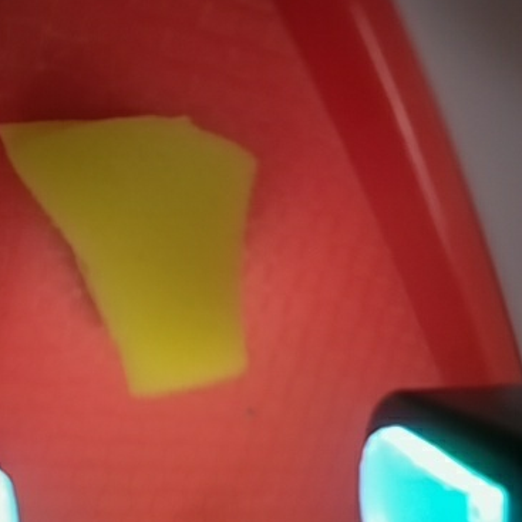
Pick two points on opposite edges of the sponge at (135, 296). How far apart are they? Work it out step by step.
Physical size ≈ 7.5 cm
Edge pixels: (125, 118), (141, 395)
Apparent size = √((141 − 125)² + (395 − 118)²) = 277 px
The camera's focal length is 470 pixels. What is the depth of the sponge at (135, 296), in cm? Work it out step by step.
Depth = focal length × physical size ÷ apparent size = 470 × 7.5 ÷ 277 = 12.7 cm
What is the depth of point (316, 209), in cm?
13.3
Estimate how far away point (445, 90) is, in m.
0.130
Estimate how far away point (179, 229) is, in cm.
12.3
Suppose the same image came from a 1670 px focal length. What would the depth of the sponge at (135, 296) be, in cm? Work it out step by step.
Depth = focal length × physical size ÷ apparent size = 1670 × 7.5 ÷ 277 = 45.2 cm
